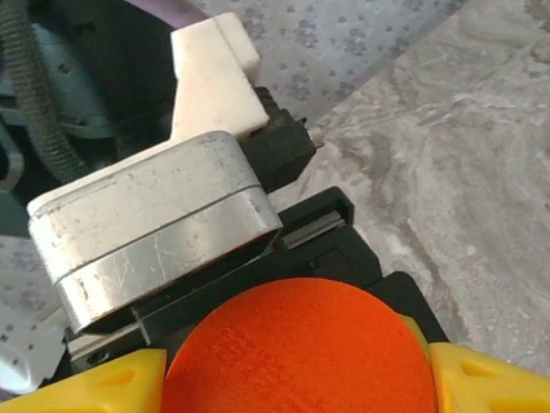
The camera's distance to the point at [456, 149] comes out to 578 mm.
The point at [315, 25] appears at a camera distance of 762 mm.
From the lens, the point at [313, 218] is about 164 mm away.
